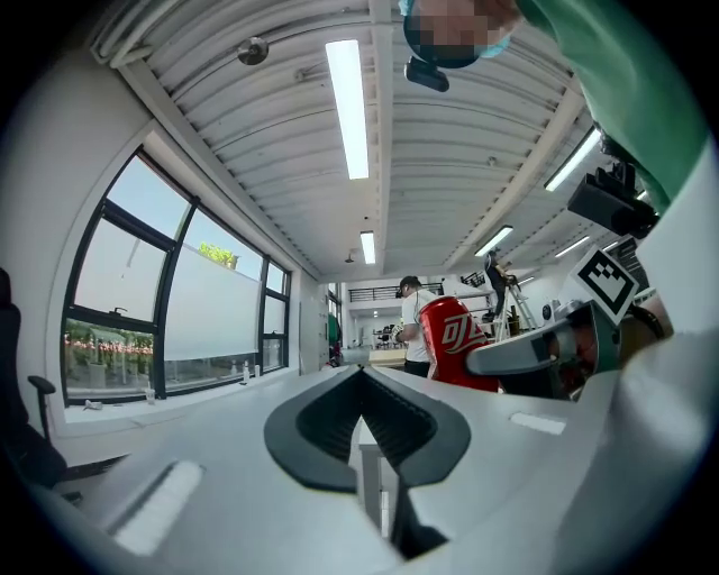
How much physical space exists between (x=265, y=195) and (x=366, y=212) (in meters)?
1.51

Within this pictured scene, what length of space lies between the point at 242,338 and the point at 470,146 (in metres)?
3.94

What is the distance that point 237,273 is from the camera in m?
2.29

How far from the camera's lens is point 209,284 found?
5.746ft

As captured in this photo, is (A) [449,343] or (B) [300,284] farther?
(B) [300,284]

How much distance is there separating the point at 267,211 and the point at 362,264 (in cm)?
269.9

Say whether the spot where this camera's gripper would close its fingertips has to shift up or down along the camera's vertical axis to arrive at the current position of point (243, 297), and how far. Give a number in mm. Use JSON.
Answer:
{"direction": "down", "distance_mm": 135}

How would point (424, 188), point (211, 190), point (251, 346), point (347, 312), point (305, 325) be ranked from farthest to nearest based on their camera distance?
point (347, 312) > point (305, 325) > point (251, 346) > point (424, 188) > point (211, 190)

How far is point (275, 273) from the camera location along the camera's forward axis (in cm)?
344.8

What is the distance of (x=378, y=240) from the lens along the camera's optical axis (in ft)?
10.20

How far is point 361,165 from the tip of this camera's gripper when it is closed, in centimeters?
173.1

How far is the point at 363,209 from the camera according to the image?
247.1 cm

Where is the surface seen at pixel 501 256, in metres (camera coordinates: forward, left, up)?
(4.015, -4.162, 0.829)

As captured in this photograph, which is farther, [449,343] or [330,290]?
[330,290]

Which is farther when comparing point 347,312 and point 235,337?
point 347,312

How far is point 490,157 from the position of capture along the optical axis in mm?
1443

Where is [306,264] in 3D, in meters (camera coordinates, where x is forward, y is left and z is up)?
(4.046, 1.271, 0.510)

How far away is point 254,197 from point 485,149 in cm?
300.8

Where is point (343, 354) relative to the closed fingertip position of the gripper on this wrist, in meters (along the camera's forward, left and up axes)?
(4.944, 0.466, -2.110)

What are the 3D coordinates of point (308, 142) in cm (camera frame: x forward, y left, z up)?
(138.6, 50.3, 146.1)

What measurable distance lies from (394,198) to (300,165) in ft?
4.37

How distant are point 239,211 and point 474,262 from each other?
17.784ft

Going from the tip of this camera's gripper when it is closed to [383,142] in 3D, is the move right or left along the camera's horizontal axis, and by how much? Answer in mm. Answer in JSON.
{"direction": "right", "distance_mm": 230}

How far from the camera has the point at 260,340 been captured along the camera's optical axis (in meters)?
2.58

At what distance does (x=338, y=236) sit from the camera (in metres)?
3.17

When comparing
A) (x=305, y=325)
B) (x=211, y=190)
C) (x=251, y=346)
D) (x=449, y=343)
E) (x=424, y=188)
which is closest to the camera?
(x=449, y=343)

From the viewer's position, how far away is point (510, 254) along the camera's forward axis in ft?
12.49
